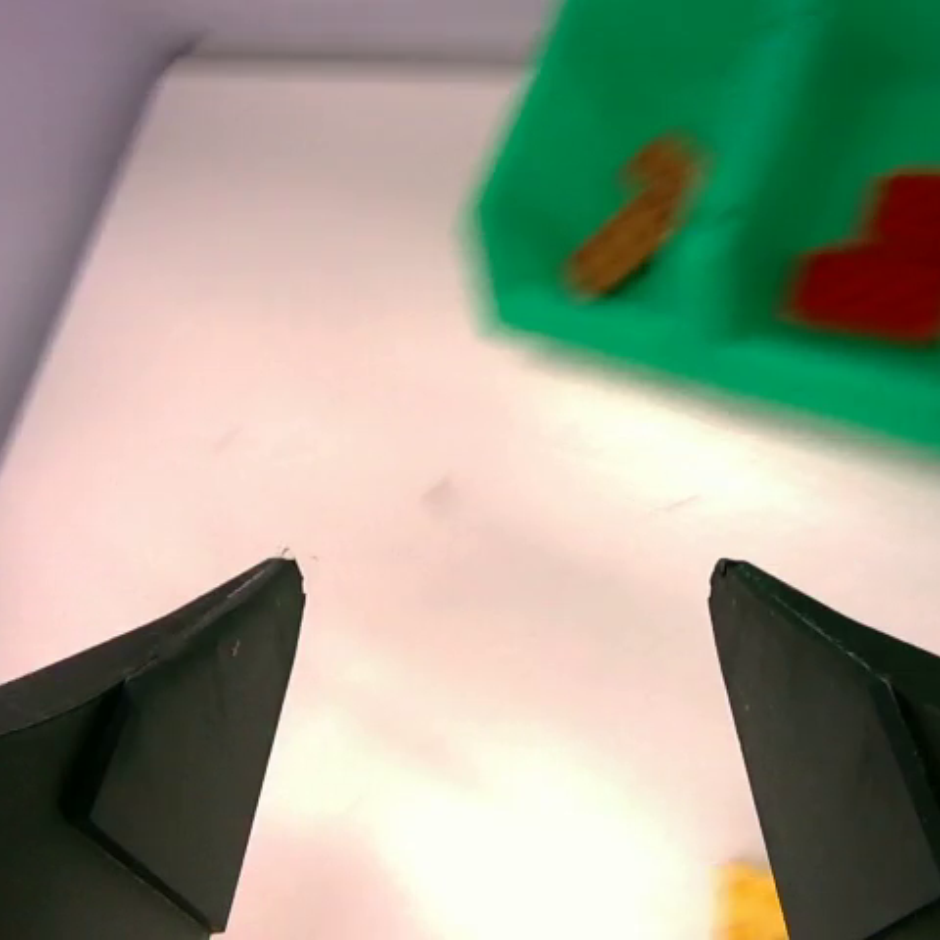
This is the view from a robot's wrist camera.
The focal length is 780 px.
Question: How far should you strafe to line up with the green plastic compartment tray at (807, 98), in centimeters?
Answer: right 13.1 cm

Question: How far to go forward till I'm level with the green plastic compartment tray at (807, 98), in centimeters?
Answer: about 25.8 cm

